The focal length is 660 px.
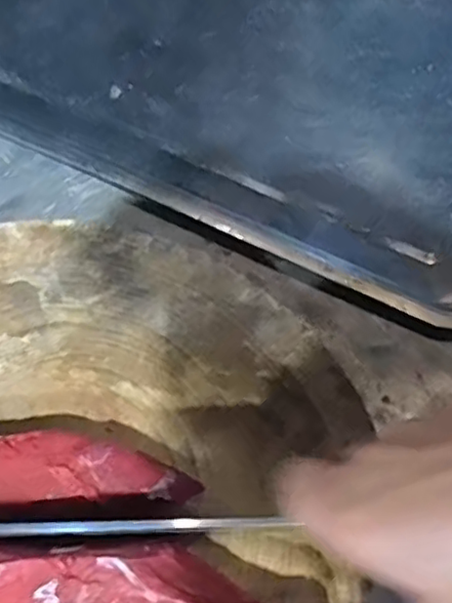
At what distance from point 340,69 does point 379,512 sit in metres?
0.438

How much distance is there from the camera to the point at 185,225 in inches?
20.39

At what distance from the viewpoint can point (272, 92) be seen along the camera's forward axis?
562mm

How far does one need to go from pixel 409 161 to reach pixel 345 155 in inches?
2.00

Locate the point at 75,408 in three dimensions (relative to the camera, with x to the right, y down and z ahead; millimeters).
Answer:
(-85, 63, 380)

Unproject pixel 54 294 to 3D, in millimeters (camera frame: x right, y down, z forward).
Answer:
(-99, -1, 403)

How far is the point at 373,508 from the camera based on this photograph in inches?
8.45

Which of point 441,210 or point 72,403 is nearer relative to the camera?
point 72,403

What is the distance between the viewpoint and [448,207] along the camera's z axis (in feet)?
1.676

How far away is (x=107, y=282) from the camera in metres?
0.402

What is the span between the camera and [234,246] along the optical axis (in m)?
0.510

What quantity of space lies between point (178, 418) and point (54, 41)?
0.373m

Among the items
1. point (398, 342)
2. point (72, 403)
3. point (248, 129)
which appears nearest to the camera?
point (72, 403)

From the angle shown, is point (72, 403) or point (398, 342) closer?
point (72, 403)

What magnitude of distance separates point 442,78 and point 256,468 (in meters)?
0.375

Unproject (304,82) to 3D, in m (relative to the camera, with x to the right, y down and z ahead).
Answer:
(0.067, -0.173, 0.562)

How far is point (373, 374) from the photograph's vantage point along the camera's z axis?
478 millimetres

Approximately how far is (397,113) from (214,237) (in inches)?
7.17

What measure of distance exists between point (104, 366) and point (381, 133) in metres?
0.303

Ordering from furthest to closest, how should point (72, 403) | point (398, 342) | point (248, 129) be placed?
point (248, 129) > point (398, 342) > point (72, 403)

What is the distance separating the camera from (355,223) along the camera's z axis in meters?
0.517

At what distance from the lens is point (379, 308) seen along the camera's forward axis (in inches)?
18.85

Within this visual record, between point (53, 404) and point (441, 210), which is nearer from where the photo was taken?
point (53, 404)
